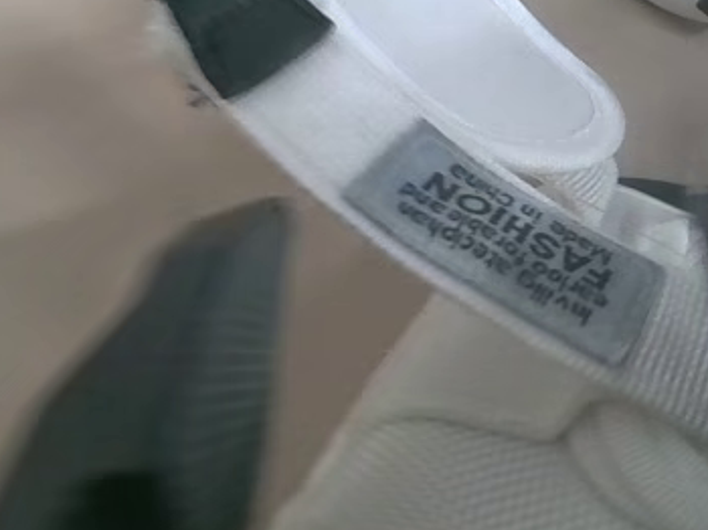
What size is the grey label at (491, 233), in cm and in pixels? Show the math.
Actual span ≈ 3.6 cm
Endpoints: (373, 160), (641, 326)
Span in the image = √((641 - 373)² + (326 - 160)²) = 315 px
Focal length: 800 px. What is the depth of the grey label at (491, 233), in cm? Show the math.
Distance from the camera = focal length · actual span / span in the image = 800 · 3.6 / 315 = 9.1 cm
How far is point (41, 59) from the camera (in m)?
0.156
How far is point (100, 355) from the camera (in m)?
0.073
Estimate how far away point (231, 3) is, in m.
0.100
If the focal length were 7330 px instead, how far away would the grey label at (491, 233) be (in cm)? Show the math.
Distance from the camera = focal length · actual span / span in the image = 7330 · 3.6 / 315 = 83.8 cm
